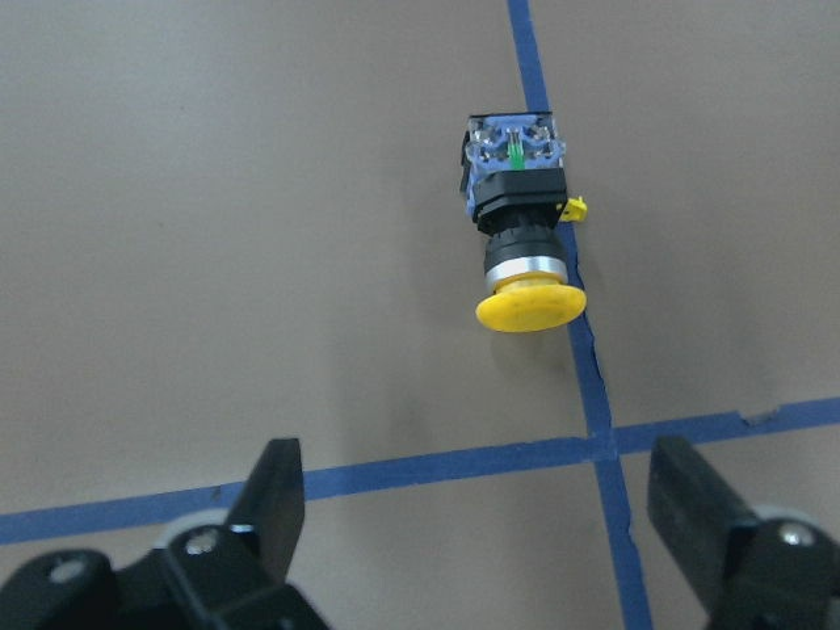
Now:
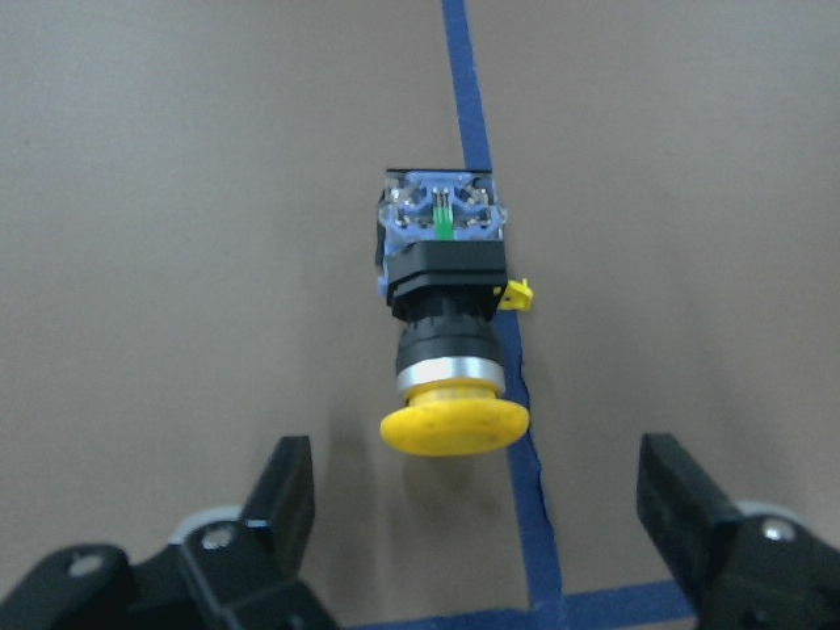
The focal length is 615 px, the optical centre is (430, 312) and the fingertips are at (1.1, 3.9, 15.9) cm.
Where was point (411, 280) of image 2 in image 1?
[493, 202]
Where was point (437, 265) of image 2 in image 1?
[513, 189]
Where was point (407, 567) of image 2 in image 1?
[494, 410]
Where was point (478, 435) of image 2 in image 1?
[549, 313]
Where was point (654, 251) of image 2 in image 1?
[685, 168]
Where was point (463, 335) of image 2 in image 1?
[535, 240]
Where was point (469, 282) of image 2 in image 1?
[538, 201]
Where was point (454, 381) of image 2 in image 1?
[530, 274]
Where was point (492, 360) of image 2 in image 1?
[557, 257]
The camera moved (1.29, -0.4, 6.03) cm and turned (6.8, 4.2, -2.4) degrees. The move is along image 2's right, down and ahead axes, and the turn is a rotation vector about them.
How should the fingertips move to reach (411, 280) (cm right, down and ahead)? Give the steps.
Same point in image 1: (493, 202)
Lens distortion: small
Without the rotation = (493, 202) rotated by (-6.8, -4.2, 2.4) degrees = (450, 278)
Disparity in x = 450 − 411 = 39 px
Pixels from centre = 450 − 430 = 20 px
Depth = (focal length × move right − pixels from centre × move ahead) ÷ disparity = (615 × 1.29 − 20 × 6.03) ÷ 39 = (793.35 − 120.6) ÷ 39 = 672.75 ÷ 39 = 17.2 cm
Right of the camera = (x − centre x) × depth ÷ focal length = (411 − 430) × 17.2 ÷ 615 = -0.5 cm
Down from the camera = (y − centre y) × depth ÷ focal length = (280 − 312) × 17.2 ÷ 615 = -0.9 cm
From the fingertips = (right, down, depth) − fingertips = (-0.5, -0.9, 17.2) − (1.1, 3.9, 15.9) = (-1.6, -4.8, 1.3) cm
Between the fingers? no
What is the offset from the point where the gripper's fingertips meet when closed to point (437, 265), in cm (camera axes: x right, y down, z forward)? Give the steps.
Same point in image 1: (513, 189)
Lens distortion: small
Without the rotation = (513, 189) rotated by (-6.8, -4.2, 2.4) degrees = (470, 267)
Disparity in x = 470 − 437 = 33 px
Pixels from centre = 470 − 430 = 40 px
Depth = (focal length × move right − pixels from centre × move ahead) ÷ disparity = (615 × 1.29 − 40 × 6.03) ÷ 33 = (793.35 − 241.2) ÷ 33 = 552.15 ÷ 33 = 16.7 cm
Right of the camera = (x − centre x) × depth ÷ focal length = (437 − 430) × 16.7 ÷ 615 = 0.2 cm
Down from the camera = (y − centre y) × depth ÷ focal length = (265 − 312) × 16.7 ÷ 615 = -1.3 cm
From the fingertips = (right, down, depth) − fingertips = (0.2, -1.3, 16.7) − (1.1, 3.9, 15.9) = (-0.9, -5.2, 0.8) cm
Between the fingers? no
